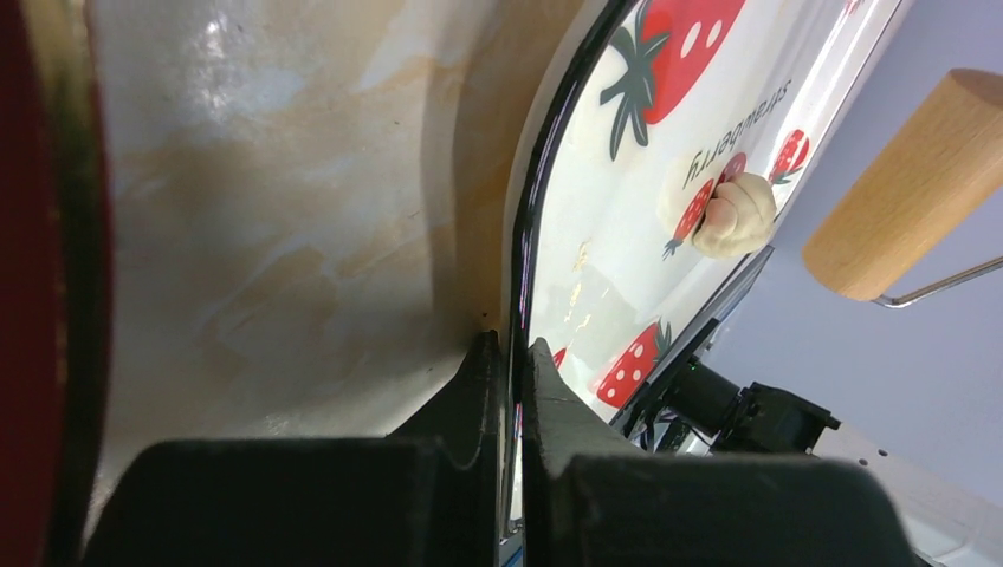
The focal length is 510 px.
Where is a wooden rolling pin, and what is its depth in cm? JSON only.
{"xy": [931, 177], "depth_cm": 19.5}
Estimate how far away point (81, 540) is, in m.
0.07
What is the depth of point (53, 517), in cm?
7.0
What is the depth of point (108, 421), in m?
0.07
